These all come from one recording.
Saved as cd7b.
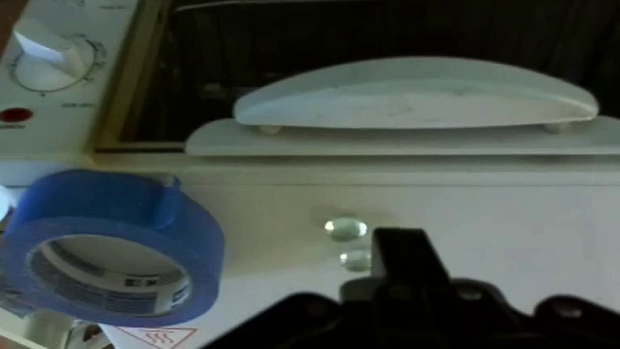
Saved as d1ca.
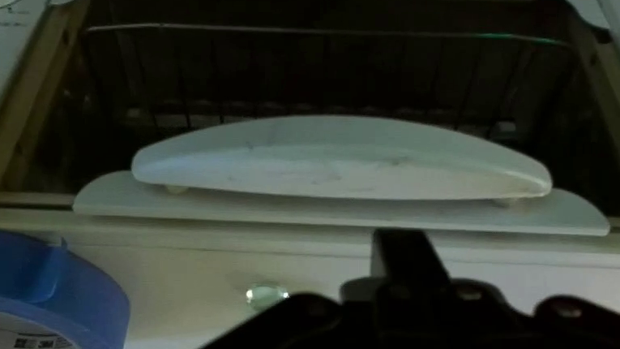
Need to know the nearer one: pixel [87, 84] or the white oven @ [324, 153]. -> the white oven @ [324, 153]
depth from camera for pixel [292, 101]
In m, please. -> ~0.372 metres
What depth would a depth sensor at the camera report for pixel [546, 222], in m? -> ~0.216 metres
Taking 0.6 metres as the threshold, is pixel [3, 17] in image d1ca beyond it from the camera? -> no
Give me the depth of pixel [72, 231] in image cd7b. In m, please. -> ~0.256 metres
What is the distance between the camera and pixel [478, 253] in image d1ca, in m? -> ~0.226 metres
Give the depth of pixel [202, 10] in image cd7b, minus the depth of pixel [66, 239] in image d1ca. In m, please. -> 0.135 metres
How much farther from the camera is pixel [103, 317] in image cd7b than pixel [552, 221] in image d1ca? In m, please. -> 0.104 metres
